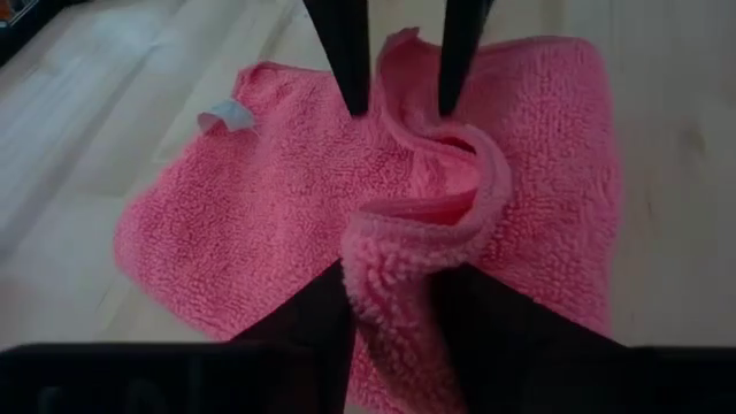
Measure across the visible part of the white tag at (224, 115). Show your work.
Actual size: about 2.7 cm
Endpoints: (198, 120), (250, 111)
Size in the image = sqrt((250 - 198)^2 + (120 - 111)^2) = 53 px
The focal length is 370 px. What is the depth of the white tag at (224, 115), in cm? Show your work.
Distance = focal length * actual size / size in the image = 370 * 2.7 / 53 = 18.8 cm
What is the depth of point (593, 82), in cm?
14.6
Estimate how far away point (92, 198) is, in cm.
22.9
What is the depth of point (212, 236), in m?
0.17
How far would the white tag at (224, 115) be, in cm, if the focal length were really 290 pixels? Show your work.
Distance = focal length * actual size / size in the image = 290 * 2.7 / 53 = 14.8 cm
